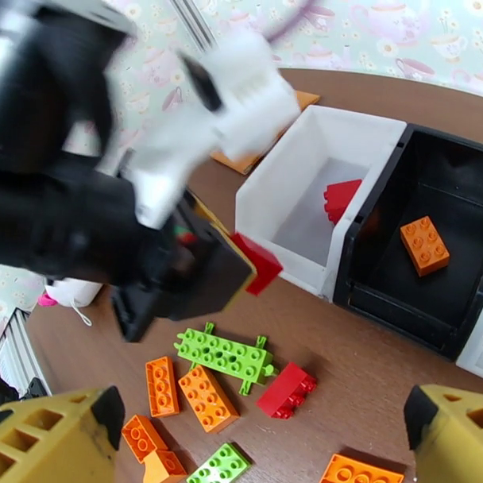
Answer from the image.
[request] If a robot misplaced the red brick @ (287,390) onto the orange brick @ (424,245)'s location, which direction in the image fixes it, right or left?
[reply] Left.
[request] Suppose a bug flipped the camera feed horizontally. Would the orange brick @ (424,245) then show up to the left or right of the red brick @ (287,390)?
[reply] Left.
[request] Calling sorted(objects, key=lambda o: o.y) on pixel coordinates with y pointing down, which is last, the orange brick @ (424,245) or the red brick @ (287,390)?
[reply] The red brick.
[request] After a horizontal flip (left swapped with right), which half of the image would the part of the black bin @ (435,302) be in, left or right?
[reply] Left.
